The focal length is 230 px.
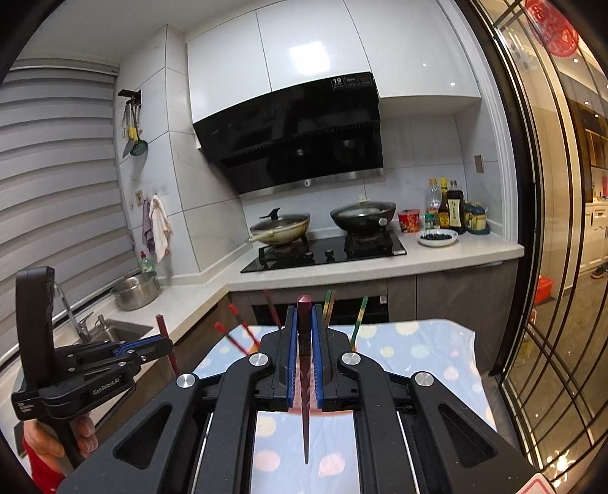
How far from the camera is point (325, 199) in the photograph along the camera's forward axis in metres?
1.379

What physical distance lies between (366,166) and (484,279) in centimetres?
83.4

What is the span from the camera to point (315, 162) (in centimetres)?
122.0

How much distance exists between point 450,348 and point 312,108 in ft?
3.337

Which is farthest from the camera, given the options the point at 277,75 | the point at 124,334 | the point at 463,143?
the point at 463,143

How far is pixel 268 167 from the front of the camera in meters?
1.259

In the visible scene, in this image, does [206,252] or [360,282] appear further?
[206,252]

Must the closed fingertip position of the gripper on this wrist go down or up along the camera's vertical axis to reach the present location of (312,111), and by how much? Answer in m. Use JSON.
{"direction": "up", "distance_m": 0.668}

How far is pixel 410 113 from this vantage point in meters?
1.051

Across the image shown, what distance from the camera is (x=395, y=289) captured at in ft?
2.817

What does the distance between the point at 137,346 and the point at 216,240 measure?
1093 mm

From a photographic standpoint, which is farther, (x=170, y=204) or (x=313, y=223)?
(x=313, y=223)

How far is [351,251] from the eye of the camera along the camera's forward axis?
105.5cm

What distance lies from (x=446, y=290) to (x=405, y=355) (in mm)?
482

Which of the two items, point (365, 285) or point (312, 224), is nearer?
point (365, 285)

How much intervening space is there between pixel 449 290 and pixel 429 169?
0.765 m

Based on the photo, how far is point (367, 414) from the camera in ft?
0.174

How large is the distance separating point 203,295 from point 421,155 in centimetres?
136.3

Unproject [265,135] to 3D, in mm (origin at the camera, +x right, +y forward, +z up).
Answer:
(-190, 999, 567)

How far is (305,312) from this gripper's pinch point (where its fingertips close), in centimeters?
1.4

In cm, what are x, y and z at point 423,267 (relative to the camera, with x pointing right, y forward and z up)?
(43.7, 79.5, -4.4)

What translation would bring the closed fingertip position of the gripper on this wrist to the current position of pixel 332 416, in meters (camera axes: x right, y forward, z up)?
(0.049, 0.233, -0.262)

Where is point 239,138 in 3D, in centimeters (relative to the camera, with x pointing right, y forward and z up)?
(-31.8, 101.6, 57.0)

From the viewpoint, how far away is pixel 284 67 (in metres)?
0.819

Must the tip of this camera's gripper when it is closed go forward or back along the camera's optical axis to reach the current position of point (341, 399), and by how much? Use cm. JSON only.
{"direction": "back", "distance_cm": 6.4}

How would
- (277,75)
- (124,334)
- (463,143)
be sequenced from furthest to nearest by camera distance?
(463,143)
(277,75)
(124,334)

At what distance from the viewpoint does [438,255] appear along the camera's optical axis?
2.674ft
